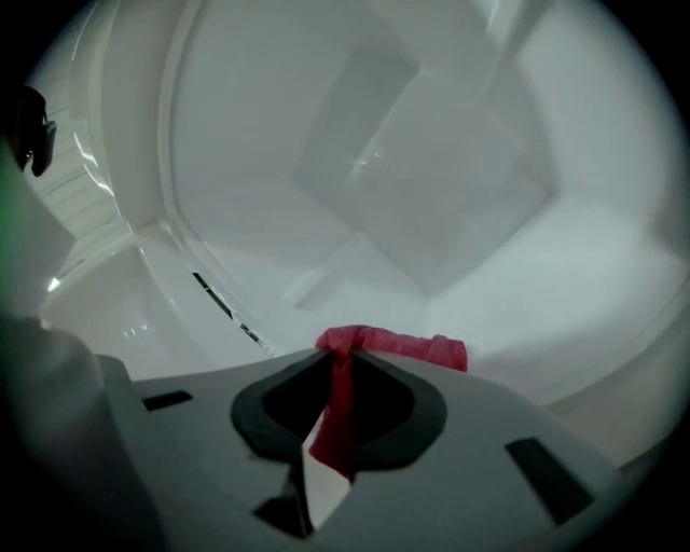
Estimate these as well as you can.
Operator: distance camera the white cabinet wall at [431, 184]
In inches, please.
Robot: Roughly 5.8 inches
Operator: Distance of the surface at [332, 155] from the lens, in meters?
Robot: Roughly 0.171 meters
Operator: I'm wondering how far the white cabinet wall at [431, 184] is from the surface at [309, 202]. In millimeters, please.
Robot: Roughly 152 millimeters
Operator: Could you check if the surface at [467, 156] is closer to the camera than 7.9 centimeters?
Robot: Nope
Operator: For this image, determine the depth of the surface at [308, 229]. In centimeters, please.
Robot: Roughly 20.5 centimeters
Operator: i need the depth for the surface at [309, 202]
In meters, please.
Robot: Roughly 0.208 meters
